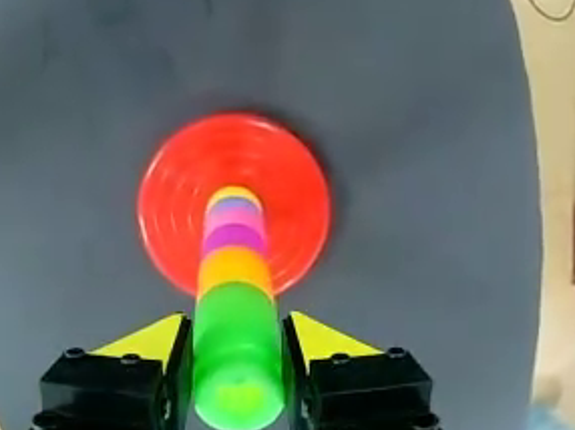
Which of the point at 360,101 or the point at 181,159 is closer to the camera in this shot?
the point at 181,159

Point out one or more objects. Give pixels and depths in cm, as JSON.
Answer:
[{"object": "green cylinder", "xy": [236, 372], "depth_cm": 10.6}]

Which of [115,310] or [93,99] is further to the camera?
[115,310]

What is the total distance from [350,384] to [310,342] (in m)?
0.02

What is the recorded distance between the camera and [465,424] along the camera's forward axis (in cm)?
46.7

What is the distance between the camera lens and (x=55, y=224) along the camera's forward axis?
36.5cm

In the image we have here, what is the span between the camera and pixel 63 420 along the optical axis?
7.0cm

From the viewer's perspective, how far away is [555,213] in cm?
126.2

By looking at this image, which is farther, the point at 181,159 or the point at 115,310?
the point at 115,310

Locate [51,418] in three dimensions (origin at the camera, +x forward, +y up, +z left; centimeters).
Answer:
(6.9, -4.3, 4.6)

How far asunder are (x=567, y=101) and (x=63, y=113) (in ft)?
4.85

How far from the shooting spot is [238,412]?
0.11 meters

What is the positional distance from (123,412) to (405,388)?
57mm

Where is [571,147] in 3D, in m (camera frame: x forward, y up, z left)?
(1.227, 0.200, -0.995)

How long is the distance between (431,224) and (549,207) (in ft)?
3.71

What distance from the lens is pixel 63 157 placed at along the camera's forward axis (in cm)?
35.5

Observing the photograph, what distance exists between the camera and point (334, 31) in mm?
364

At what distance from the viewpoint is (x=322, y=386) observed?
8.4 centimetres
